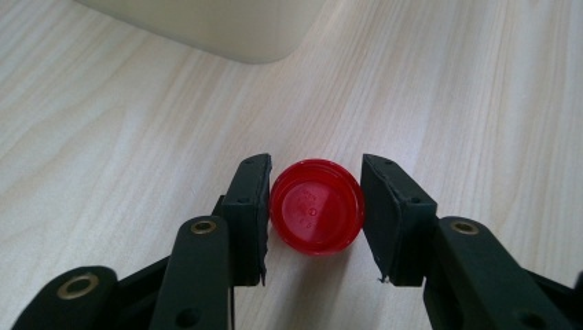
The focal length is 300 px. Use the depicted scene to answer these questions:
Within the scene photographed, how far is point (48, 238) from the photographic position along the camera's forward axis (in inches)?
4.44

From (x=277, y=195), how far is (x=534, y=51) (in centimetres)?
17.2

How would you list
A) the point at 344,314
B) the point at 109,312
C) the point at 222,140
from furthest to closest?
the point at 222,140
the point at 344,314
the point at 109,312

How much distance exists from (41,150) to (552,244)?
219mm

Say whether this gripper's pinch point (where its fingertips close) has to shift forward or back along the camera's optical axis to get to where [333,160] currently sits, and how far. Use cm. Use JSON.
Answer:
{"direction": "forward", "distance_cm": 1.9}

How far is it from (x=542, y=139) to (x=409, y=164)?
7.0 cm

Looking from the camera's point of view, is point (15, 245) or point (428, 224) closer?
point (428, 224)

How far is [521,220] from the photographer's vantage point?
0.419 feet

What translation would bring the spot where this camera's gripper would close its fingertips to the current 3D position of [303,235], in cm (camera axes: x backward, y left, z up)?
(2.5, 0.6, -1.3)

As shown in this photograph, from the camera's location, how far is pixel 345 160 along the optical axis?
133 millimetres

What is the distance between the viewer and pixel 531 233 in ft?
0.413

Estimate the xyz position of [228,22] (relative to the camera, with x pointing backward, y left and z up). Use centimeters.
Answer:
(-12.9, 2.7, 6.2)

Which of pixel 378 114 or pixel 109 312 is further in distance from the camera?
pixel 378 114

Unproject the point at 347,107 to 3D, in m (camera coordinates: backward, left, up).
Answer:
(-0.143, -0.027, 0.027)

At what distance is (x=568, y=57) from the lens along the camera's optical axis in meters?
0.164

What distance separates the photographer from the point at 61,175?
0.122 meters

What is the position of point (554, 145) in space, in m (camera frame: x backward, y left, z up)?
(-0.143, -0.127, 0.010)

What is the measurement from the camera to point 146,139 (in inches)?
5.12

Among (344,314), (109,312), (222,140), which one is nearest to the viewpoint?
(109,312)

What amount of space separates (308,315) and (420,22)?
161mm

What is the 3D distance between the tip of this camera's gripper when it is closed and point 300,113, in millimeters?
42

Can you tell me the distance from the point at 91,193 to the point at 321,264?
97 mm

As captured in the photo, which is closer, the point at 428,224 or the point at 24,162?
the point at 428,224

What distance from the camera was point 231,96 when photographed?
14.1 centimetres

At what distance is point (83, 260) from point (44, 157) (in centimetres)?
4.9

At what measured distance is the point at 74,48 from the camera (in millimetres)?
145

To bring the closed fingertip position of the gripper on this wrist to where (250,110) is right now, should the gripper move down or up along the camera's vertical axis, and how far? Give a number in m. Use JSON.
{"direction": "up", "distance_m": 0.033}
